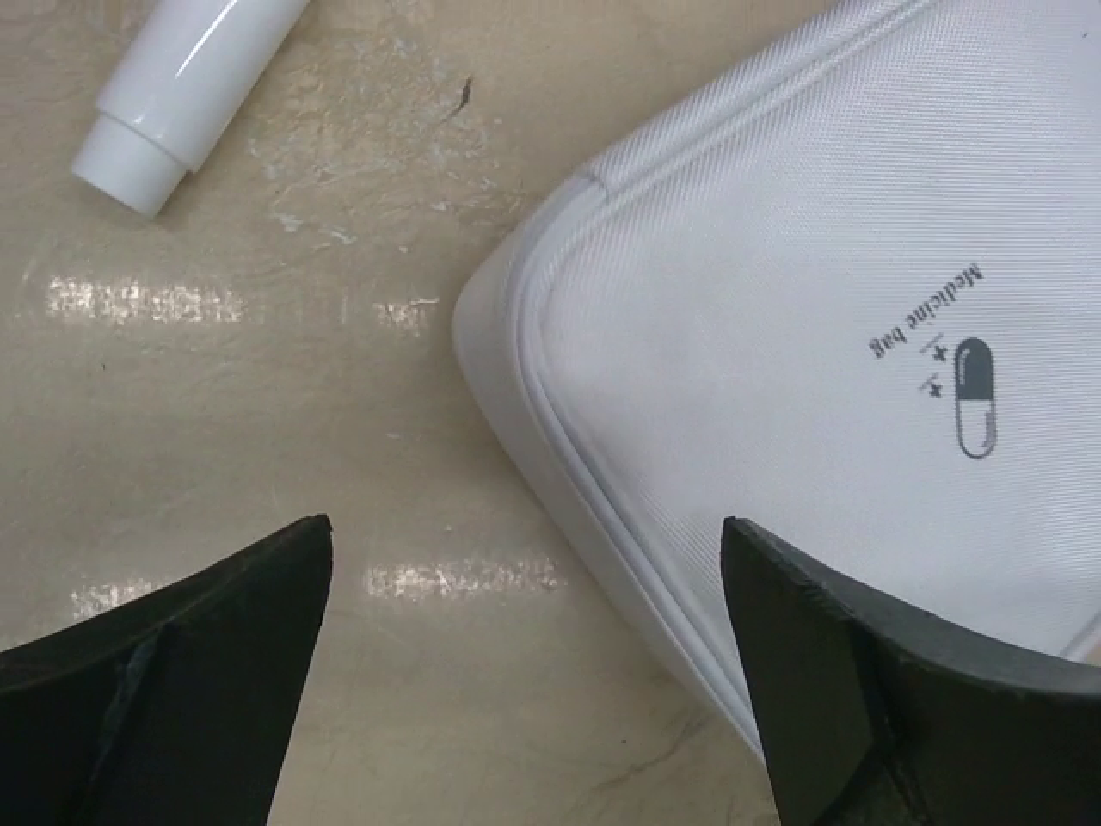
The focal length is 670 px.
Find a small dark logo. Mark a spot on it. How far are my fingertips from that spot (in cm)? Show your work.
Where the fingertips would meet: pixel (524, 529), depth ~ 14.8 cm
Small dark logo: pixel (976, 412), depth ~ 23.1 cm
Ahead = object depth - fingertip depth = 23.1 - 14.8 = 8.3 cm
Right of the fingertips ~ 15.3 cm
Down from the fingertips ~ -2.7 cm
Straight-line distance = sqrt(ahead**2 + right**2 + down**2) = sqrt(8.3**2 + 15.3**2 + (-2.7)**2) = 17.6 cm
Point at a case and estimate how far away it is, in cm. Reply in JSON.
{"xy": [804, 314], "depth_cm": 20.6}
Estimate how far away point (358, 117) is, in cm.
24.1
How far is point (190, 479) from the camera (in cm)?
23.0
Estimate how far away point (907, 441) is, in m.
0.22
